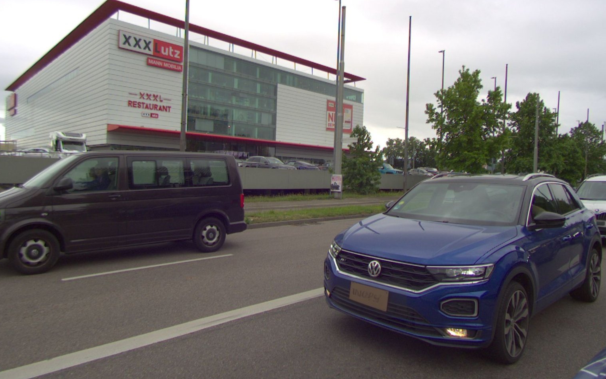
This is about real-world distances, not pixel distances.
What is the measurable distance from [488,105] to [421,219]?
32.6 m

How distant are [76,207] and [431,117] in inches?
1297

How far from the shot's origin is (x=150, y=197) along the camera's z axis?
6982 mm

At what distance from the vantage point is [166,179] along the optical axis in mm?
7540

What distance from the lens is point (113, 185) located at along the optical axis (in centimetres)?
664

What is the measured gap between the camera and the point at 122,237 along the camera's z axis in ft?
21.8

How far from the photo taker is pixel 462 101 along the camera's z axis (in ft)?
110

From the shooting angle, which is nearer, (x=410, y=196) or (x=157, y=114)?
(x=410, y=196)

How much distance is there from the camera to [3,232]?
219 inches

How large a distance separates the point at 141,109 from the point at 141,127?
23.5ft

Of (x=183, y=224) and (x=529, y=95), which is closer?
(x=183, y=224)

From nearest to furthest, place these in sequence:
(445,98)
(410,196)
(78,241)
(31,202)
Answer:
(410,196)
(31,202)
(78,241)
(445,98)

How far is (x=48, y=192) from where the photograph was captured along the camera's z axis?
593 centimetres

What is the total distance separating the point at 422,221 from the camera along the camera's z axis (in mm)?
4071

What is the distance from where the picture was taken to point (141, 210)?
22.3 ft

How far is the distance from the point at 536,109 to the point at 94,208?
49006 mm

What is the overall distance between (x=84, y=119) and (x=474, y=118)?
71.5 meters

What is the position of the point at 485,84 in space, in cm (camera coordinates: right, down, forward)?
(1526, -854, 3400)

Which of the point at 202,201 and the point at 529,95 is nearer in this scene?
the point at 202,201

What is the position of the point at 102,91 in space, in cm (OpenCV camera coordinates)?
(-3591, -1689, 6777)

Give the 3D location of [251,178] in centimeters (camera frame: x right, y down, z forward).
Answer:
(-317, -65, 2381)

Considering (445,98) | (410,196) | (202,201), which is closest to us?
(410,196)

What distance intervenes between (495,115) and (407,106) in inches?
505
